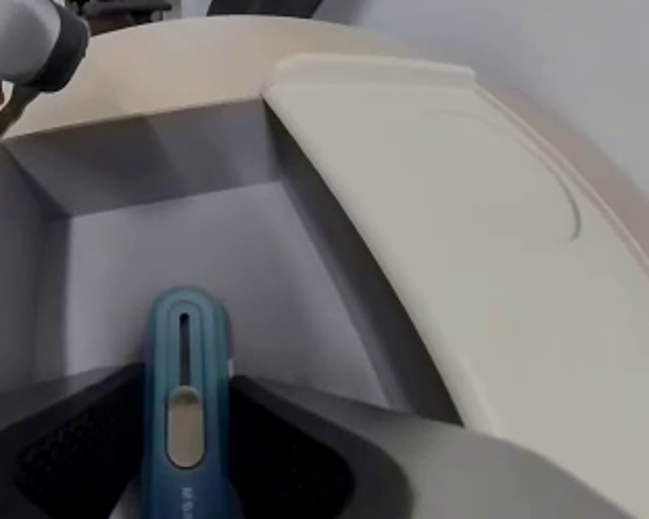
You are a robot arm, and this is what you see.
Depth check: is pixel [343, 303] in front of pixel [11, 263] from the camera's point of view?
nope

Depth check: is pixel [151, 409] in front of pixel [224, 130] from the camera's point of view?
yep

Depth check: is pixel [405, 192] in front of pixel [330, 282] from the camera's point of view?
yep

Checking: how far is pixel [343, 303] from pixel [151, 409]? Reply in plain English.
Looks like 9.3 cm.

what is distance of pixel [399, 199] to the camera
Reply in plain English.
Approximately 11.4 cm.

Any idea how far pixel [330, 282] is from pixel [399, 199]? Reply in plain English.
They're about 5.8 cm apart.

